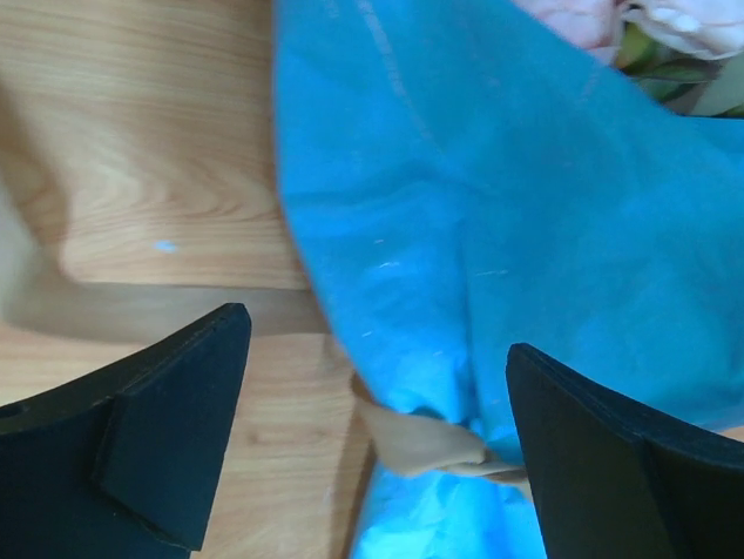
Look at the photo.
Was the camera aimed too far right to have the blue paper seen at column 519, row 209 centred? no
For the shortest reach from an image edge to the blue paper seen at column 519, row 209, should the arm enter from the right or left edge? right
